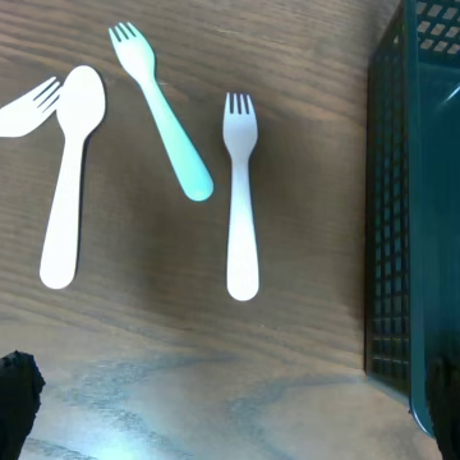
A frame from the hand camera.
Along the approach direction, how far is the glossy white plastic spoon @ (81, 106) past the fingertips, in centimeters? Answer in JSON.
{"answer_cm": 24.1}
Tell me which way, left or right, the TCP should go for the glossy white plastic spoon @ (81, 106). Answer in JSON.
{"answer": "left"}
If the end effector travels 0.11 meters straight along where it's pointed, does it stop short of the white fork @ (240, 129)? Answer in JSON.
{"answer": true}
